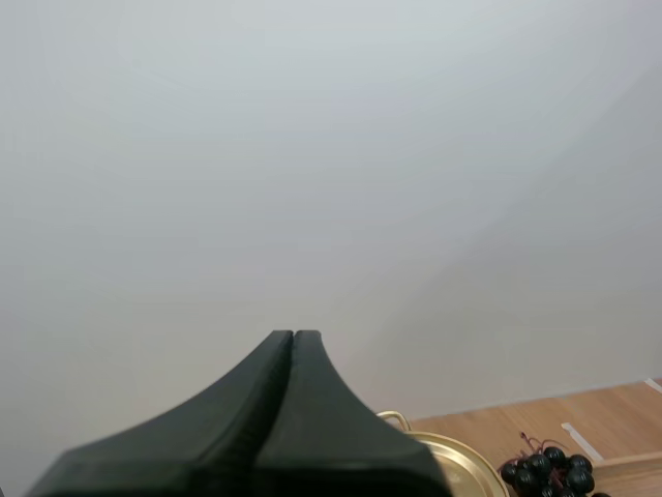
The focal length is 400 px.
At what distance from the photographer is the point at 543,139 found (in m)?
0.50

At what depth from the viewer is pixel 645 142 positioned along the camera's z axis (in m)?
0.51

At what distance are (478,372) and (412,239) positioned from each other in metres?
0.22

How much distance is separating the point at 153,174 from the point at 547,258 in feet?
1.68

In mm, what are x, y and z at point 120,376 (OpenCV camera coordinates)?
(-291, 172, 533)

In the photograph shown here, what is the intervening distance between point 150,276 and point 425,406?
1.354 feet

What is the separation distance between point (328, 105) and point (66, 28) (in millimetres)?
291

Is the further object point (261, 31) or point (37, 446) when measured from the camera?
point (37, 446)

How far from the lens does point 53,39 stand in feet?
1.41

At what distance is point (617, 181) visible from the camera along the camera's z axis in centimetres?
51.6

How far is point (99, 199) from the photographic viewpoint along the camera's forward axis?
47.4 centimetres

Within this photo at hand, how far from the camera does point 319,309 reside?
0.53 metres

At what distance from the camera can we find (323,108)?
18.51 inches

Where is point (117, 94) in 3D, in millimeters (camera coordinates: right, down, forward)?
(-248, -171, 446)

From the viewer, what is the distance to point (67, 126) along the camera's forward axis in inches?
17.72

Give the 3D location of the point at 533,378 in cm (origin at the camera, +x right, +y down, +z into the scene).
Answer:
(27.9, 18.8, 57.2)

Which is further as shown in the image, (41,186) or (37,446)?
(37,446)

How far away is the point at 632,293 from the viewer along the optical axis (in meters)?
0.55

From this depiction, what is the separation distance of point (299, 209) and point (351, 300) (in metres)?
0.14

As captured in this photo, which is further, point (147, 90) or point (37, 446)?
point (37, 446)

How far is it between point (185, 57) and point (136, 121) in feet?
0.30
